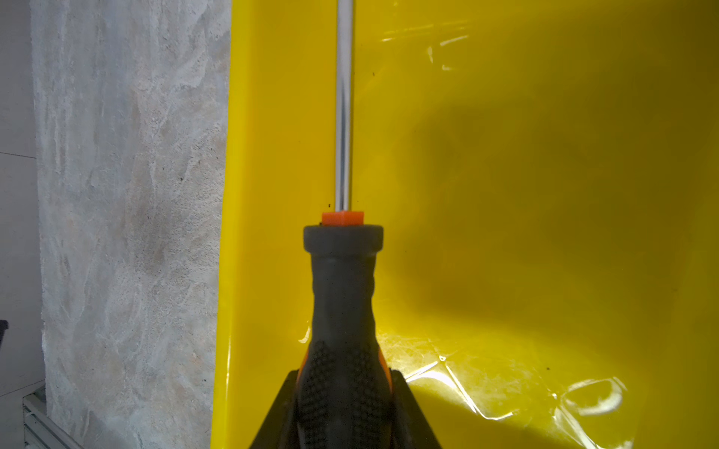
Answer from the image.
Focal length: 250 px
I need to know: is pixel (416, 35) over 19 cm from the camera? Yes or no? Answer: No
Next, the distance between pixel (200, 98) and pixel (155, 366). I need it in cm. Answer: The distance is about 25.0 cm.
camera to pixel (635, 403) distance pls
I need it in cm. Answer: 10.5 cm or so.
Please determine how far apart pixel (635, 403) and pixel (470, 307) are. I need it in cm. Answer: Somewhere around 7.0 cm.
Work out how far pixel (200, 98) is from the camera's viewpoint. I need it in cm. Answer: Close to 20.8 cm.
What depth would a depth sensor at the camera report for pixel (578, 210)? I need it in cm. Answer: It's roughly 10.8 cm from the lens.
